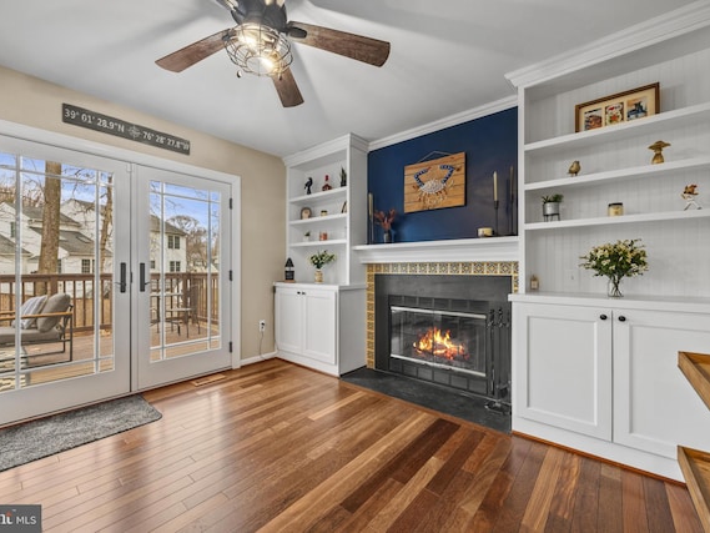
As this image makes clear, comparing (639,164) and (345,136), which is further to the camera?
(345,136)

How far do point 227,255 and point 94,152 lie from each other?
1.46m

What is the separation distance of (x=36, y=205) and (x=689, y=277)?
458 cm

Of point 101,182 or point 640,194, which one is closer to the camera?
point 640,194

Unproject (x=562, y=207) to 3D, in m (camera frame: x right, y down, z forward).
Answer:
(1.59, -0.45, 2.48)

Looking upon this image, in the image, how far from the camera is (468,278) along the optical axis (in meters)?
2.99

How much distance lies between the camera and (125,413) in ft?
8.38

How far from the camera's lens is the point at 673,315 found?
1765 mm

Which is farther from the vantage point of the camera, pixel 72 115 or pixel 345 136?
pixel 345 136

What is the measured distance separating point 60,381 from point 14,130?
1.93 m

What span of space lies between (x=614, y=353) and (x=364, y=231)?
2.47 metres

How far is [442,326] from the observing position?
10.6 ft

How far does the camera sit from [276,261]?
4158mm

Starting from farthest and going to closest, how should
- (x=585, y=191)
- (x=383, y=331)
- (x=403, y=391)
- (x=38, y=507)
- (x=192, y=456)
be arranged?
(x=383, y=331) → (x=403, y=391) → (x=585, y=191) → (x=192, y=456) → (x=38, y=507)

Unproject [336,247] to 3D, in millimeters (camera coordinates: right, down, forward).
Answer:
(-233, -234, 4031)

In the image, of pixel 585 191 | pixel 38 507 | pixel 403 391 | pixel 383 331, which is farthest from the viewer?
pixel 383 331

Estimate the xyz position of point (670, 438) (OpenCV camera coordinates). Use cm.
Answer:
(173, 94, 177)

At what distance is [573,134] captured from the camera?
2221 millimetres

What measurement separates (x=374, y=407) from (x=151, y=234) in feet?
8.54

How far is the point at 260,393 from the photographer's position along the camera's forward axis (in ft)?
9.63

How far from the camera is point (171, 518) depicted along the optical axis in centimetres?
150

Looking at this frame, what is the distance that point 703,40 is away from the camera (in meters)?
1.88

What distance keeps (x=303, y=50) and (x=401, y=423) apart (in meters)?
2.69
